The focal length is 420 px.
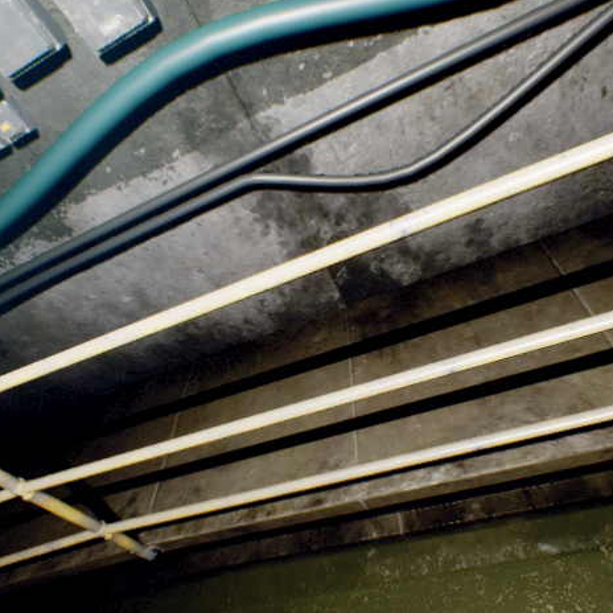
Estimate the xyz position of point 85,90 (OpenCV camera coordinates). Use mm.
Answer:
(-1009, -975, 2114)

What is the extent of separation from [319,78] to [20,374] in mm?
1726

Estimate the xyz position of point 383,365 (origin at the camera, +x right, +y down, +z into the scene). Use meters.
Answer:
(0.44, 0.34, 2.35)

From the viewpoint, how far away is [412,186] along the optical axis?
7.80 ft

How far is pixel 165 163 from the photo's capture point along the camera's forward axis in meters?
2.33

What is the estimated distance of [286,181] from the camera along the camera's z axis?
2.27 m

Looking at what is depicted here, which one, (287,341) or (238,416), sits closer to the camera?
(238,416)

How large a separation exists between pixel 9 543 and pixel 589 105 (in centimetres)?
415

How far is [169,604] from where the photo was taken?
9.07ft

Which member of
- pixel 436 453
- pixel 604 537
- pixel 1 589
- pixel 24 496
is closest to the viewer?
pixel 436 453

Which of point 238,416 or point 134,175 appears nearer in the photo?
point 134,175

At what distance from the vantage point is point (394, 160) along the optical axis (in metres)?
2.29

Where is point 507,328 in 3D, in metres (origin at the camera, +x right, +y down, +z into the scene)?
(1.05, 0.12, 2.16)

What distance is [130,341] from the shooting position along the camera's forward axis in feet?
3.91

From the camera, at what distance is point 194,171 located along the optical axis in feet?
7.72

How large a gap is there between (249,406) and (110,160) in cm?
154

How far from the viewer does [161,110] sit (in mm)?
2164

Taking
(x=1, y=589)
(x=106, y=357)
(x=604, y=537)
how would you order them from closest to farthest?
(x=604, y=537) < (x=1, y=589) < (x=106, y=357)

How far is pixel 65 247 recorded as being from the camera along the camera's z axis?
2.54 meters

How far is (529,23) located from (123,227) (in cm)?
216

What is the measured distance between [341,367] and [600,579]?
1.73 meters

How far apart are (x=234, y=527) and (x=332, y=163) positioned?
6.34 feet
